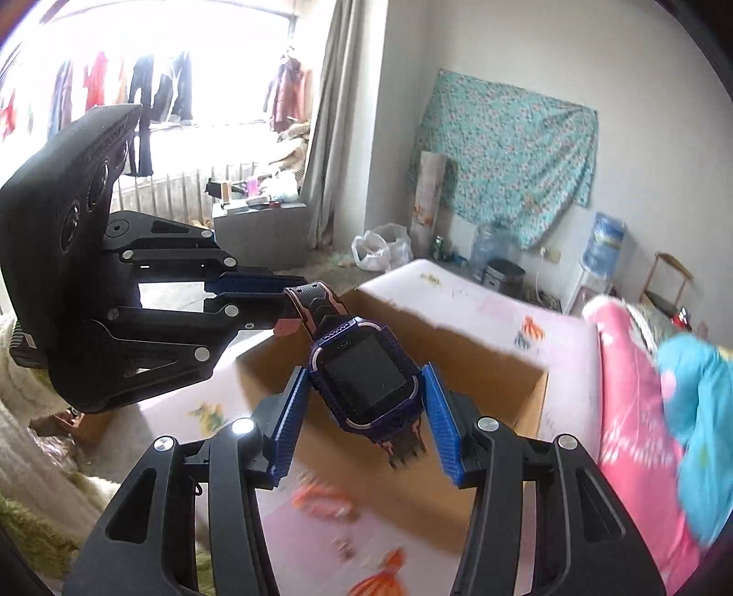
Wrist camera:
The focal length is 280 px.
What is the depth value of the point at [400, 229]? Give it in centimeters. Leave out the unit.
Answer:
192.6
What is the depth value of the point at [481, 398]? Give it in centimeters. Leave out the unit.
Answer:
36.4
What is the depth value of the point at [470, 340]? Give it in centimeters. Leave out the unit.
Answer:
34.2
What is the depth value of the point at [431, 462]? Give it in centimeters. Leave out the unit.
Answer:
29.6
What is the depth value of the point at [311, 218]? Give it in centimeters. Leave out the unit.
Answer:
186.5
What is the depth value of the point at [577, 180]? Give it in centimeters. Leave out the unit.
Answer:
134.0
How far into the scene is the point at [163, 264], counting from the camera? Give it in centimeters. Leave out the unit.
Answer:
12.9
